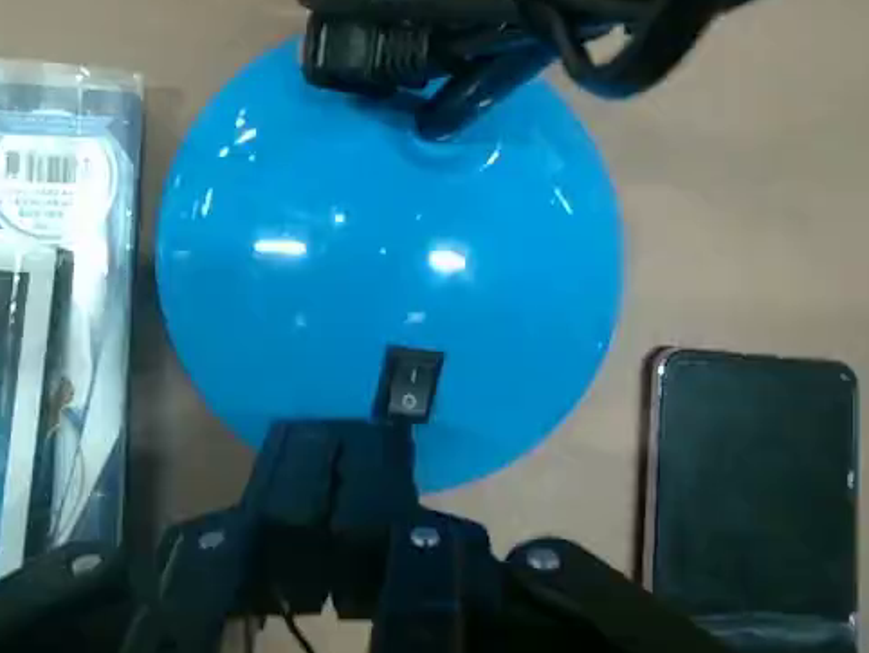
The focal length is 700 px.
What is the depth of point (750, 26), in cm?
24.2
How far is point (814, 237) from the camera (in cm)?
23.9
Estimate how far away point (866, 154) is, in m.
0.246
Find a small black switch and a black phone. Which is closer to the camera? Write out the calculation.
Small black switch: pixel (411, 370), depth ≈ 17.3 cm
Black phone: pixel (752, 435), depth ≈ 22.3 cm
Comparison: 17.3 < 22.3
Closer: small black switch
